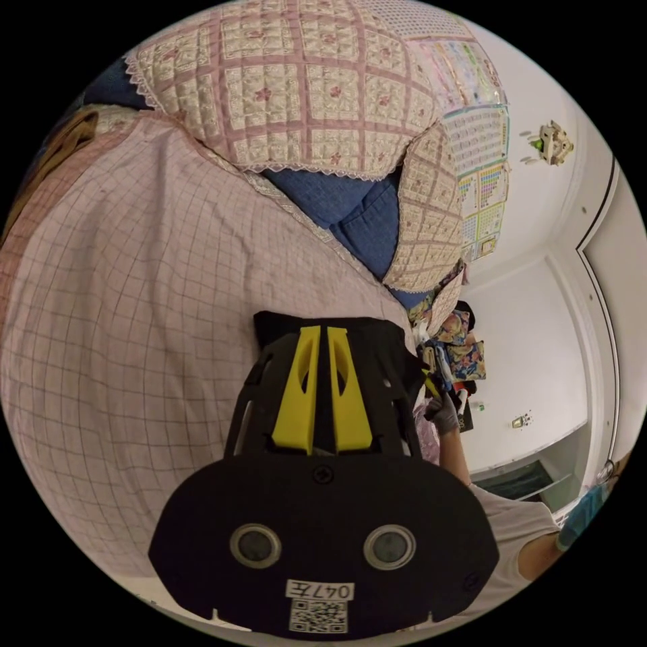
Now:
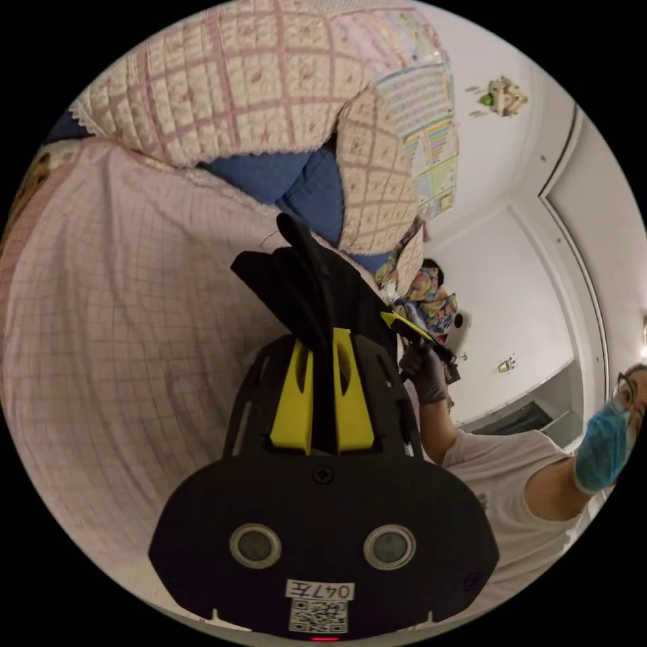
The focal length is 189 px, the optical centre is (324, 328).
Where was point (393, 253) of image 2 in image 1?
[431, 293]
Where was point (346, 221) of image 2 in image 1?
[396, 257]
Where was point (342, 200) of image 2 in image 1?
[397, 236]
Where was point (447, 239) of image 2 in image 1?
[483, 284]
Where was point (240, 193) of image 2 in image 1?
[299, 212]
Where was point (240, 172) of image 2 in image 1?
[305, 189]
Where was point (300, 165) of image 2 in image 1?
[363, 193]
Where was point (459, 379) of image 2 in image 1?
[472, 428]
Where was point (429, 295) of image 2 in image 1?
[458, 339]
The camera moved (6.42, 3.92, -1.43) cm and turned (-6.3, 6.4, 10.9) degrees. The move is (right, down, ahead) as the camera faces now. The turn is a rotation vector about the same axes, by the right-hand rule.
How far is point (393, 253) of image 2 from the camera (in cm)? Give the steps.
Match in image 1: (431, 293)
Lens distortion: too large to triangulate
Depth: about 158.0 cm
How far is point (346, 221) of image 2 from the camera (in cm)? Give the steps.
Match in image 1: (396, 257)
Lens distortion: too large to triangulate
Depth: about 81.2 cm
